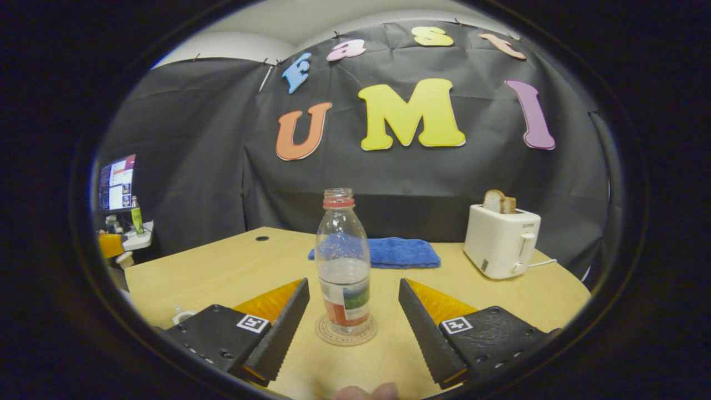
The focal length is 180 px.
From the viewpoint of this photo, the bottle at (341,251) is 16.6 cm away.
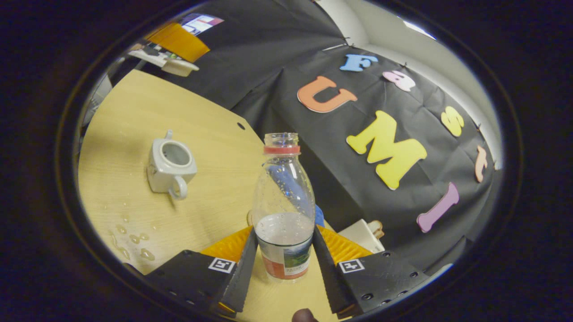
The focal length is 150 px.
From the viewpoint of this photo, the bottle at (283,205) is 10.9 cm away.
